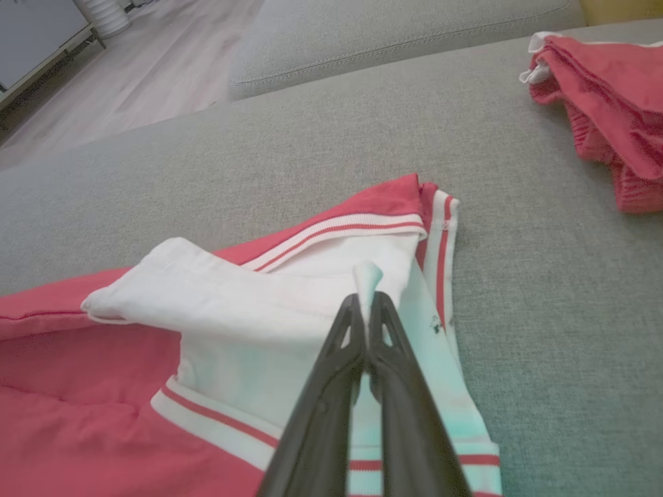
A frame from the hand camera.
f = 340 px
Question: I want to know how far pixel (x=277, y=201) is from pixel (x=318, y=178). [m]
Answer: around 0.033 m

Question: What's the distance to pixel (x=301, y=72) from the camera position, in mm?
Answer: around 518 mm

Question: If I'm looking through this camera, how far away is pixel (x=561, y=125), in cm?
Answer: around 21.4 cm

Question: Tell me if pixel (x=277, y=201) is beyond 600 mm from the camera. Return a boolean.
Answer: false

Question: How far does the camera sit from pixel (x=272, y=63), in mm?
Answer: around 535 mm

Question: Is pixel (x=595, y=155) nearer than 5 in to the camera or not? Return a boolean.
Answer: false

